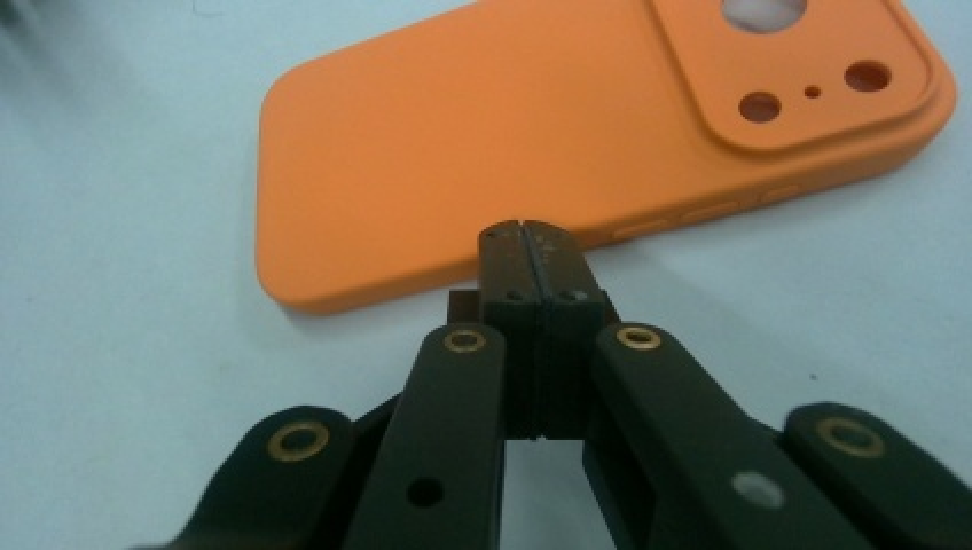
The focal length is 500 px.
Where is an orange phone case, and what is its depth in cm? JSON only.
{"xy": [615, 120], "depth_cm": 10.9}
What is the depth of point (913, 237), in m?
0.097
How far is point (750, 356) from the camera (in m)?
0.096
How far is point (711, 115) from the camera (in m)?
0.101
